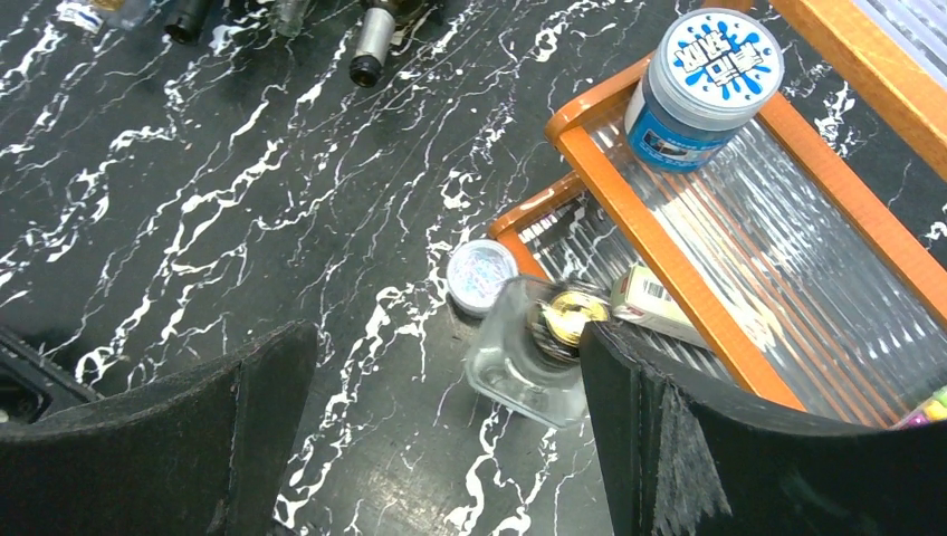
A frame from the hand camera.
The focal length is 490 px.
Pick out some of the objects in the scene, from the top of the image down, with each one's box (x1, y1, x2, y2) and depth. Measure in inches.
1. orange wooden rack: [489, 0, 947, 410], 11.9 in
2. blue plastic jar: [625, 8, 784, 172], 9.7 in
3. small white box: [611, 265, 708, 348], 14.6 in

